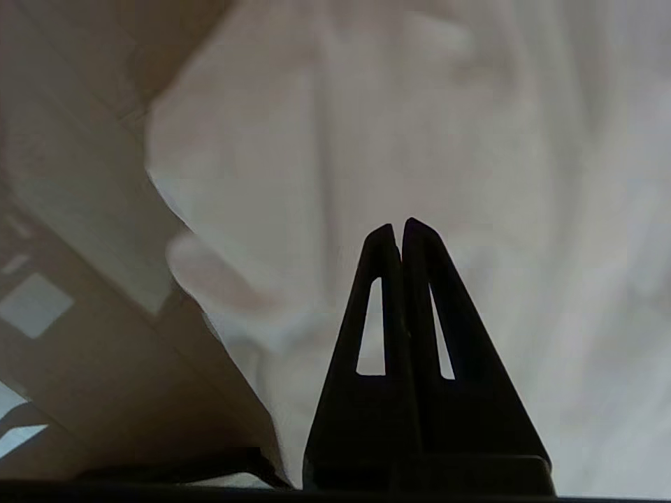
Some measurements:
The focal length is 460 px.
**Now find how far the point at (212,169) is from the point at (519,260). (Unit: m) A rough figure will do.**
0.18 m

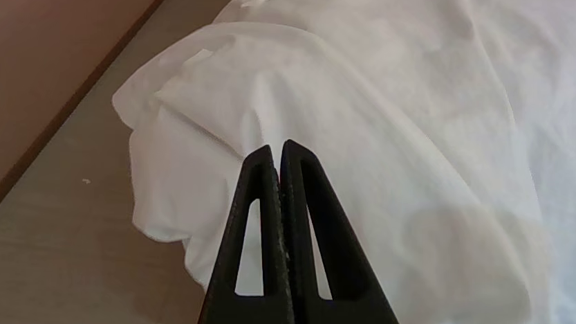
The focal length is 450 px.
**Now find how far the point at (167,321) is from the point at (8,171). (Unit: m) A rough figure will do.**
0.68 m

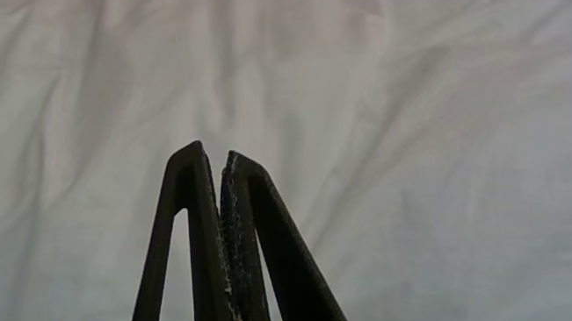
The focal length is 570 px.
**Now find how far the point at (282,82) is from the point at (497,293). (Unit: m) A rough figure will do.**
0.23 m

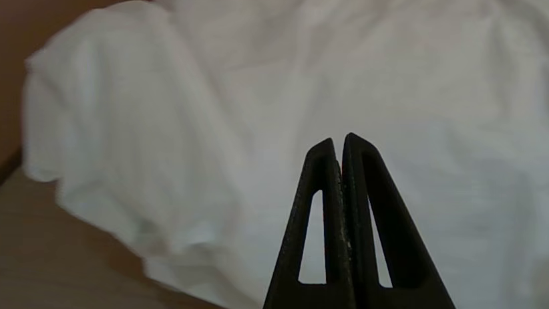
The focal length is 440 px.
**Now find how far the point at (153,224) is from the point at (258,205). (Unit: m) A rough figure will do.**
0.13 m

